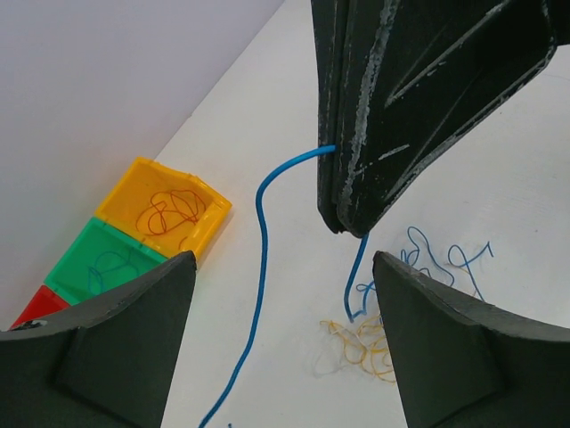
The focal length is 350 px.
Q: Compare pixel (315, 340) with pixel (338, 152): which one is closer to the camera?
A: The closer one is pixel (338, 152).
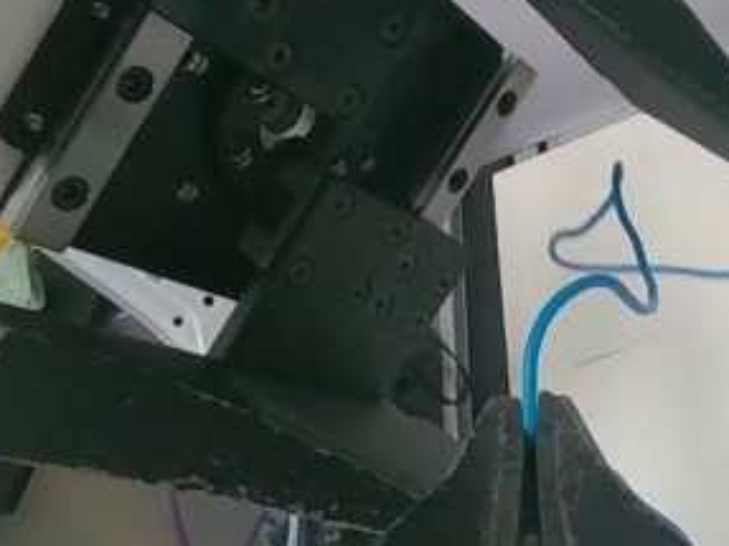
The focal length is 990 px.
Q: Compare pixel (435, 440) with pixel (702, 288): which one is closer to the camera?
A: The closer one is pixel (435, 440).
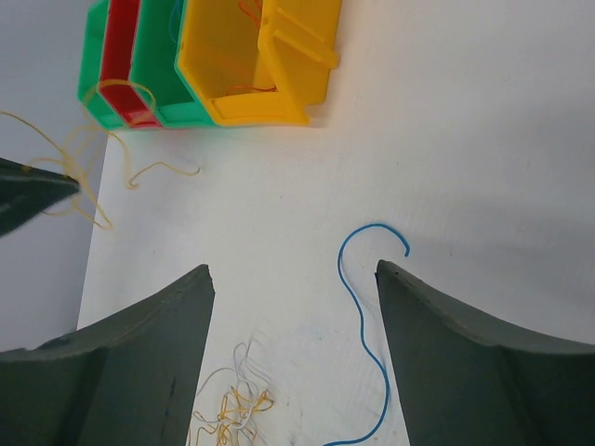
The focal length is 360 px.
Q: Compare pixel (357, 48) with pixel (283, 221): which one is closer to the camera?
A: The closer one is pixel (357, 48).
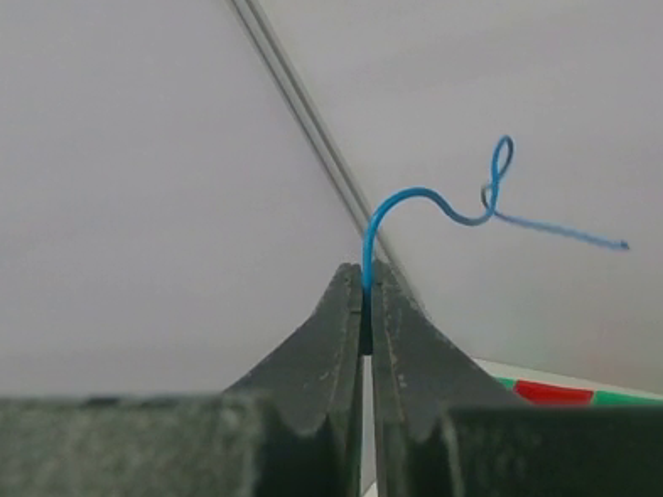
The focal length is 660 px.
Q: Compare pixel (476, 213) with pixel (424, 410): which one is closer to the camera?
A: The closer one is pixel (424, 410).
